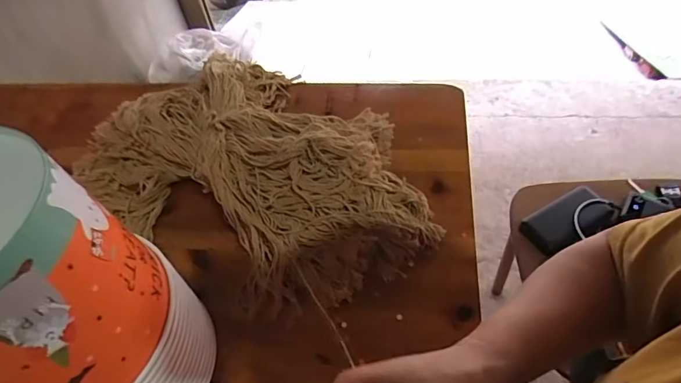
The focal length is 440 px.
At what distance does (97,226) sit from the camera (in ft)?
0.860

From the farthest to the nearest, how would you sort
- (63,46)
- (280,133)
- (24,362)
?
(63,46), (280,133), (24,362)

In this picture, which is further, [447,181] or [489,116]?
[489,116]

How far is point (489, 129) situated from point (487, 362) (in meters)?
1.392

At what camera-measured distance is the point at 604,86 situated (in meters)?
1.619

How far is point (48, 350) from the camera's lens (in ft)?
0.760

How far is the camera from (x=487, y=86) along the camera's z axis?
1612 mm

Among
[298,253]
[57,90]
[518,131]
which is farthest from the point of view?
[518,131]

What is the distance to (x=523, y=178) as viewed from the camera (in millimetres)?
1381

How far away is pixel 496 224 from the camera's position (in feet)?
4.150

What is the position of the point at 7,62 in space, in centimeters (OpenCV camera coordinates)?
(-64.4, -25.0, 85.0)

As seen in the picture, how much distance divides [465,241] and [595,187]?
498 millimetres

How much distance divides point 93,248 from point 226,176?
0.202 m

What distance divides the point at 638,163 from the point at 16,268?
163.7 cm

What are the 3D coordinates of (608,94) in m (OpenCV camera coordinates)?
(0.976, -0.355, 1.601)

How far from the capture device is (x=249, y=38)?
123.9 centimetres

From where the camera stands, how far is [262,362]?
386 millimetres

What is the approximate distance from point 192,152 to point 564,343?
0.401 meters

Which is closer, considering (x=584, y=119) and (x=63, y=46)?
(x=63, y=46)

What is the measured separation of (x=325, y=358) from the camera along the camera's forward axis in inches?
15.05

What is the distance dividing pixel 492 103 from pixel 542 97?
0.575 feet

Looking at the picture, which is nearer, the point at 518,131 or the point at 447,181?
the point at 447,181

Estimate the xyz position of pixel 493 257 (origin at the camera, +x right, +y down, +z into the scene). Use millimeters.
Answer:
(412, 180, 1185)
